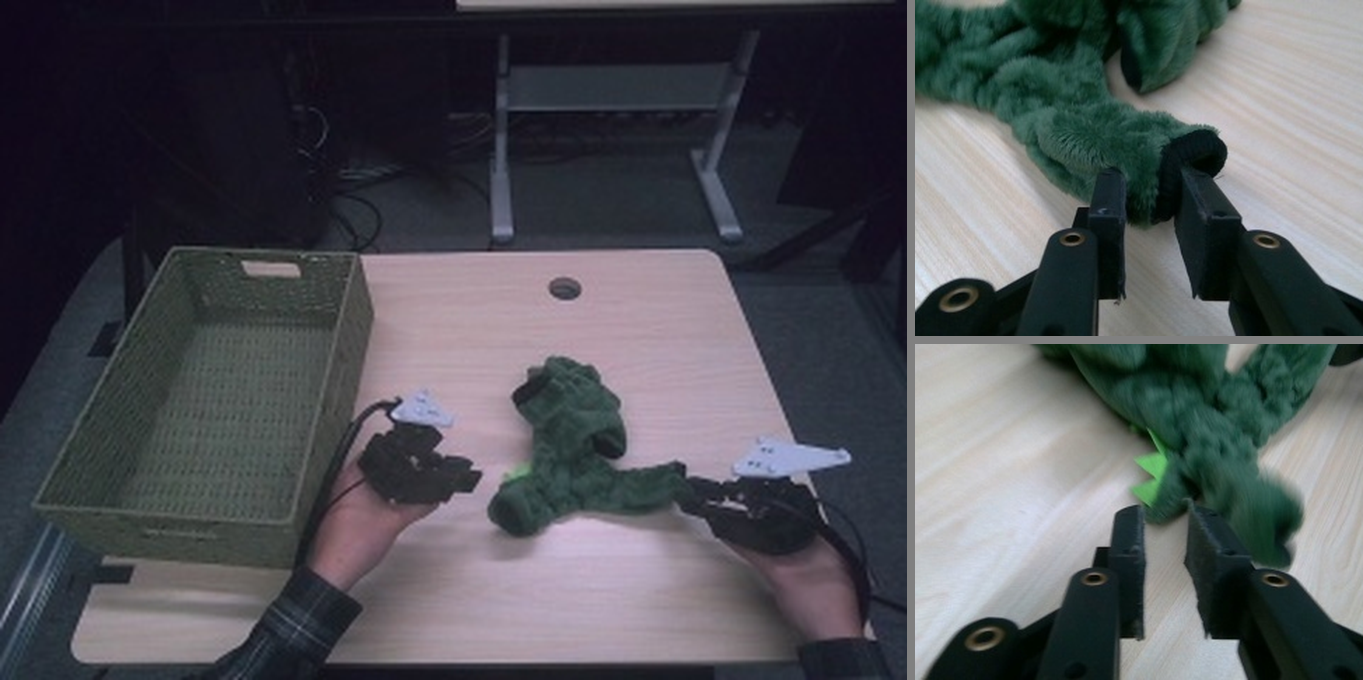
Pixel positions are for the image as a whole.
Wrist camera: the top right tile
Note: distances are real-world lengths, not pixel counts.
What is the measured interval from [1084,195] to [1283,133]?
0.386 feet

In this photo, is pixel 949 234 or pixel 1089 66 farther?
pixel 1089 66

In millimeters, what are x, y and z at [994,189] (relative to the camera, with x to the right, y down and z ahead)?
(-74, 11, 150)

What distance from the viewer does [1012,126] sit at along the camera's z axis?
0.528 ft

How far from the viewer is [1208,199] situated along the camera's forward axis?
78 millimetres

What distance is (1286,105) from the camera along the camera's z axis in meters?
0.183

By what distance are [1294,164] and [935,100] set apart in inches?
8.37

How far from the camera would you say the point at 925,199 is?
14.6 centimetres

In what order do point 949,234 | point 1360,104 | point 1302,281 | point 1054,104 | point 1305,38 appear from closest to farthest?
1. point 1302,281
2. point 949,234
3. point 1054,104
4. point 1360,104
5. point 1305,38

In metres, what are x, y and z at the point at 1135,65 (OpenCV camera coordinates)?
(-0.002, -0.060, 0.178)

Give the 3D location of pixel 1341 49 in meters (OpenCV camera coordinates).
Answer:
(0.134, -0.079, 0.209)

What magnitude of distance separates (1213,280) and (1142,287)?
0.059 m

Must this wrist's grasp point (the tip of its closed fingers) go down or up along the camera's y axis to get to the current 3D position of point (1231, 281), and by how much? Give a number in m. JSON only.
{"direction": "down", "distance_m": 0.021}

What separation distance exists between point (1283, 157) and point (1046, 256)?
14.2 centimetres

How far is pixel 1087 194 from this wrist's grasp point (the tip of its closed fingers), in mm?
22

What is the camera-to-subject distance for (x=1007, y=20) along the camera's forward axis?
0.176m

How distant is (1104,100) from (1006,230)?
8.3cm

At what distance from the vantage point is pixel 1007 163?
15.9cm

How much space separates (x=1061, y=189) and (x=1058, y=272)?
93 mm

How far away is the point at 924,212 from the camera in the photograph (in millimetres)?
143

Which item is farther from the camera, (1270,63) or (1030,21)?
(1270,63)

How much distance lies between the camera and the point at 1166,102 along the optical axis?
7.19 inches

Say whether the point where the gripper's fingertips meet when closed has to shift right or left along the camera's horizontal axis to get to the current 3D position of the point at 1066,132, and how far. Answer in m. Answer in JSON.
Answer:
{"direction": "left", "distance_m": 0.027}

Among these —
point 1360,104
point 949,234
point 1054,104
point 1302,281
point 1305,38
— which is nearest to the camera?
point 1302,281

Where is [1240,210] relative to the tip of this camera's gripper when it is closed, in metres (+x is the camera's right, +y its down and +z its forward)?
(0.046, 0.014, 0.035)

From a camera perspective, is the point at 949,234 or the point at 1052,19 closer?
the point at 949,234

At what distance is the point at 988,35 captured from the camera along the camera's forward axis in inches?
6.84
